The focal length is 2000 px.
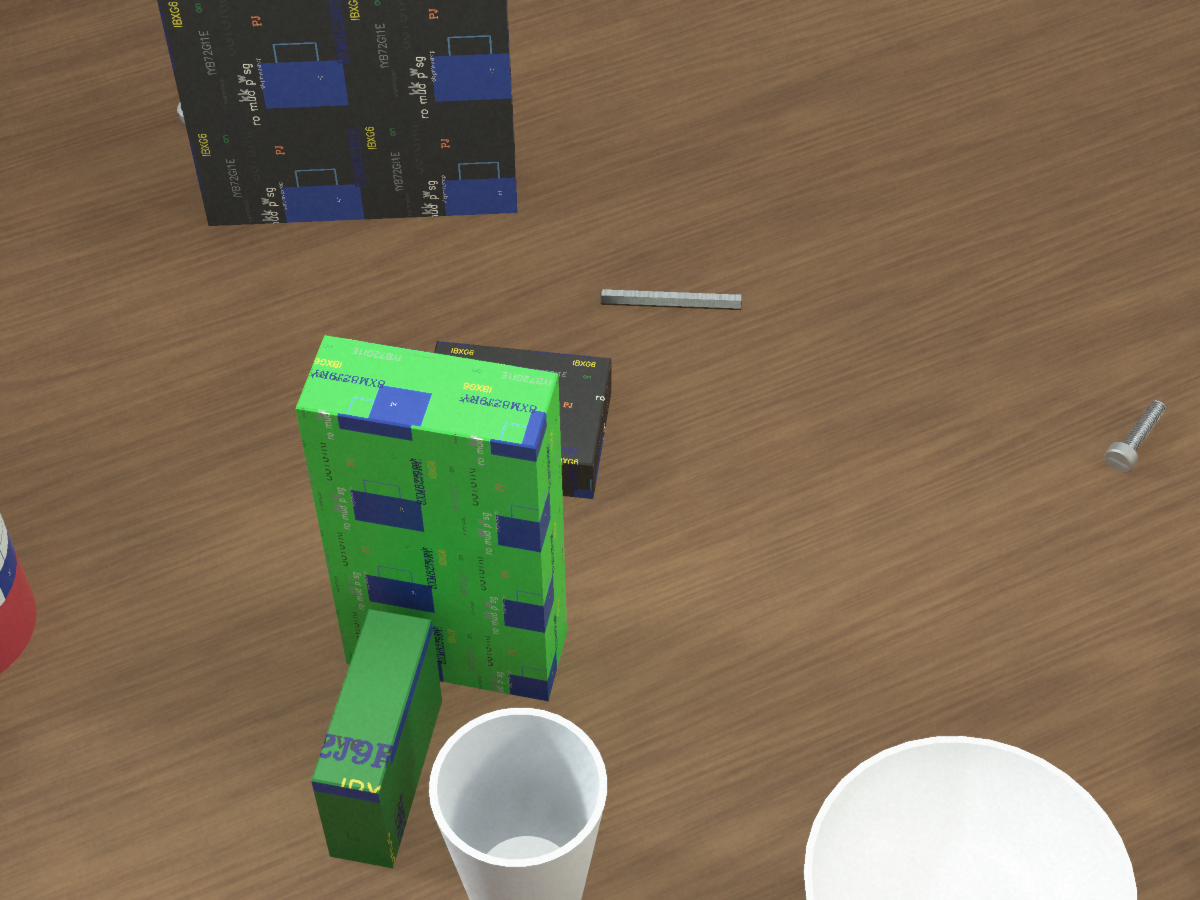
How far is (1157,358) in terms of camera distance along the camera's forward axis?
1032 mm

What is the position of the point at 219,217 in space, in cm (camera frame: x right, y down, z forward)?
(-20.7, -12.7, 108.8)

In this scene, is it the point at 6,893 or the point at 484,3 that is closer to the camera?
the point at 6,893

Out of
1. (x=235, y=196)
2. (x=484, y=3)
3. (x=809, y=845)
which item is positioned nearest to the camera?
(x=809, y=845)

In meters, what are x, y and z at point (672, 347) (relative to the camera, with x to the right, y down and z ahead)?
(0.038, -0.053, 1.039)

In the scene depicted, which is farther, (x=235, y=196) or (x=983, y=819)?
(x=235, y=196)

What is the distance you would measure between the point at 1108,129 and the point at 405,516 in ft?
1.748

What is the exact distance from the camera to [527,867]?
0.763 metres

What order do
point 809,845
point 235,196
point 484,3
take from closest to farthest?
point 809,845 < point 484,3 < point 235,196

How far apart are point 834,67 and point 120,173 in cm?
41.5

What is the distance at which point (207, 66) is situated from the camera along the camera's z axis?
1004mm

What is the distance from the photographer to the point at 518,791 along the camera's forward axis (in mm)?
840

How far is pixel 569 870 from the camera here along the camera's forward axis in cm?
78.5

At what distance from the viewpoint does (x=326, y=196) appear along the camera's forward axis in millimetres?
1080

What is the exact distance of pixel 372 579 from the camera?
0.858m

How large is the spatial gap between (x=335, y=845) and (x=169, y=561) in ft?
0.599

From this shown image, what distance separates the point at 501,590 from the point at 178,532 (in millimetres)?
206

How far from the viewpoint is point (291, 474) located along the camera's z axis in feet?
3.245

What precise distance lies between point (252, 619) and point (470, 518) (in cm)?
17.9

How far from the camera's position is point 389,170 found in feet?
3.501

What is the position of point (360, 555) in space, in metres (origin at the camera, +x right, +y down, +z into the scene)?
(-0.101, 0.045, 0.845)
